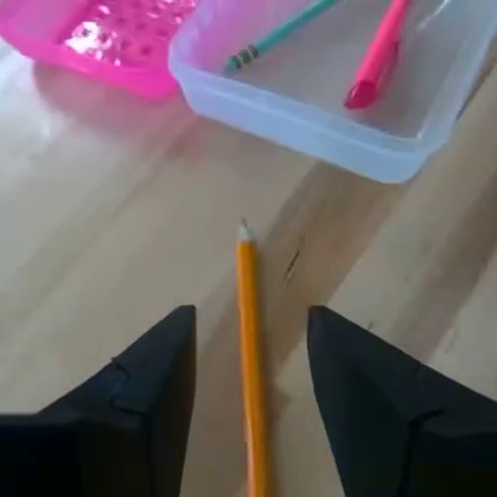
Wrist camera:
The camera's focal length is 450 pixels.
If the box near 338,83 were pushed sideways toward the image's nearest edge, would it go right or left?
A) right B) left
A) right
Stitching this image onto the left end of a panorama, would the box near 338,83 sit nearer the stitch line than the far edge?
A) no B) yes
B) yes
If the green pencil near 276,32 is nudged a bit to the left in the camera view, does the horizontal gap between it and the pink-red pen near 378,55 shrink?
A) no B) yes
A) no
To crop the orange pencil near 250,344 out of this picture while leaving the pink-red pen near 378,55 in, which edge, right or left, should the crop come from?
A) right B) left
B) left
